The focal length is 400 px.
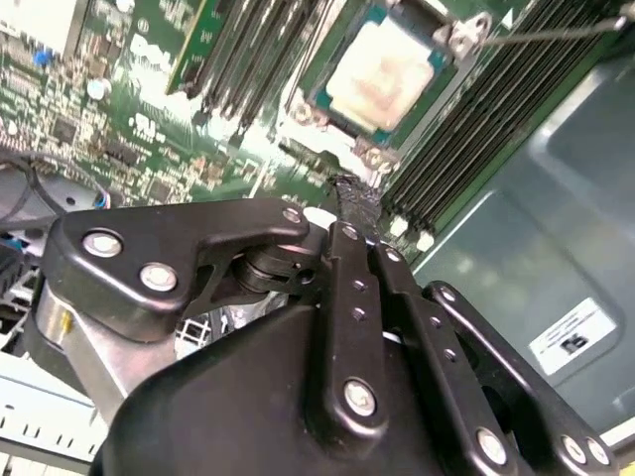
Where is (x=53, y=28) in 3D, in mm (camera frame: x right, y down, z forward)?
(-123, -97, 182)

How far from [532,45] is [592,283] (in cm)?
12.0

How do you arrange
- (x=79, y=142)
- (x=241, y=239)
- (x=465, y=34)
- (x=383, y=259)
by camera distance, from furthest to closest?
(x=79, y=142) > (x=465, y=34) > (x=383, y=259) > (x=241, y=239)

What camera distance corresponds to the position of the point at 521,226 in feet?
0.644

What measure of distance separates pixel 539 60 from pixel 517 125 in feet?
0.108

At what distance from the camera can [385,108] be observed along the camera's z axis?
202 millimetres

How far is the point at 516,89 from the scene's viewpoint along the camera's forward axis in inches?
8.01

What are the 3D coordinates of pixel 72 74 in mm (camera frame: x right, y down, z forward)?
(-125, -83, 200)

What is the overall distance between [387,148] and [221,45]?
100mm

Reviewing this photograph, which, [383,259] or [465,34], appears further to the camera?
[465,34]

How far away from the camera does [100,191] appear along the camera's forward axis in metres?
0.224

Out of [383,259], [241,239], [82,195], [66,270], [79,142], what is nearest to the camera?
[66,270]

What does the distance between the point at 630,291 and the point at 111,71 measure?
24.7cm

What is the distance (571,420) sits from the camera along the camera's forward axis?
3.55 inches

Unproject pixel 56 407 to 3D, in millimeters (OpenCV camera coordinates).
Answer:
(-144, 95, 215)

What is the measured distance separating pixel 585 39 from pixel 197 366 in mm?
230

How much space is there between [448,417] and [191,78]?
18.2 centimetres

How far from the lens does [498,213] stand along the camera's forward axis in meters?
0.215

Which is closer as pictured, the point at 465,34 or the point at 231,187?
the point at 465,34

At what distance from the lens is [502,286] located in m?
0.189

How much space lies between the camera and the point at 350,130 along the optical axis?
213mm

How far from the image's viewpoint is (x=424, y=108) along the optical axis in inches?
8.26

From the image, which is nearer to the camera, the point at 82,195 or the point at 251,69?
the point at 251,69
